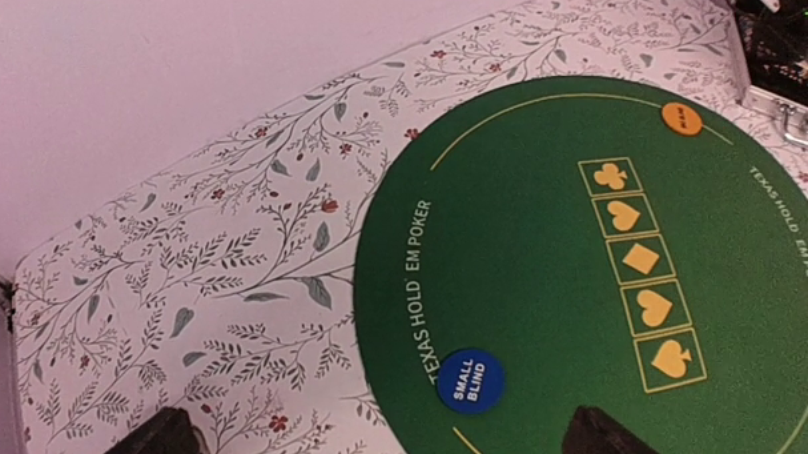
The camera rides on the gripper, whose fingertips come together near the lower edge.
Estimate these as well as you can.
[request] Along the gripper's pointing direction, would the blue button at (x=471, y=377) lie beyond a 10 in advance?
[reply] Nope
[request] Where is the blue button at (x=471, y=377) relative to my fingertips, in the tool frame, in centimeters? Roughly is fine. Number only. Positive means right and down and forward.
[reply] [+7, +15, +16]
